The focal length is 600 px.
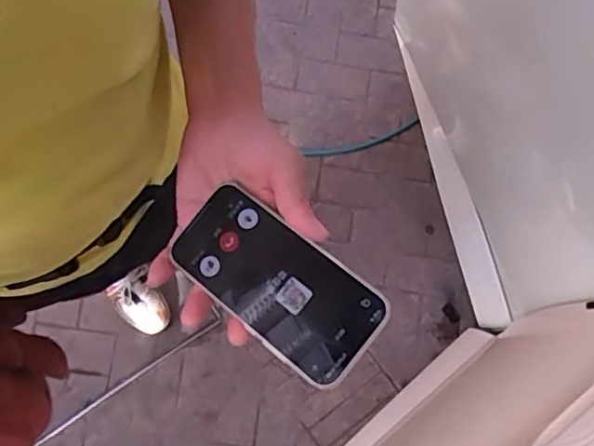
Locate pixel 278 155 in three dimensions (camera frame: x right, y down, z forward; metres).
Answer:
(-0.013, -0.047, 0.414)

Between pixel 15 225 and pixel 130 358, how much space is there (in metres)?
1.202

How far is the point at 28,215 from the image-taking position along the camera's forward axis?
0.365m

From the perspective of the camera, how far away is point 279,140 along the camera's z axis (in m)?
0.416

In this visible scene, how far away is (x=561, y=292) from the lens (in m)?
1.002

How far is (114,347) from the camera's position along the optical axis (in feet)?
4.892

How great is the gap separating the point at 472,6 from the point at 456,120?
0.218 meters

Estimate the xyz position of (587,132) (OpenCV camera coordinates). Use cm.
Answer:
(40.3, -12.5, 85.6)

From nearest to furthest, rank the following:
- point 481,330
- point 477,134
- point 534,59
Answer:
point 534,59 < point 477,134 < point 481,330

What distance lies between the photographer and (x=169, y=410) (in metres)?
1.448

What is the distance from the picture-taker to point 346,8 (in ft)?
6.168

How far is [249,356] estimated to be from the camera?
5.024 ft

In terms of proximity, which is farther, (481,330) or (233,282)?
(481,330)

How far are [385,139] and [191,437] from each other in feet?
3.152

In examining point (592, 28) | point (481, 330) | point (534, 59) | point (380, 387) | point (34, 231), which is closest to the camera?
point (34, 231)

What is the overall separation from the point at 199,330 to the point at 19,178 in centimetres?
122.5

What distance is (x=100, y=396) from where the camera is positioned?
4.767 feet

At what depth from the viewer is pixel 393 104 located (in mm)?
1757

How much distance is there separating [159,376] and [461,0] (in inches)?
42.57

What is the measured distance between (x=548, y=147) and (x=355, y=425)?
33.94 inches

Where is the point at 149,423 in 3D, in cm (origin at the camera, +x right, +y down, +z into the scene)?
(-36.2, 49.0, 144.4)

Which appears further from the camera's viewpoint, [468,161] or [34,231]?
[468,161]

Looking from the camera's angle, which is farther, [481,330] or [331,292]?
[481,330]
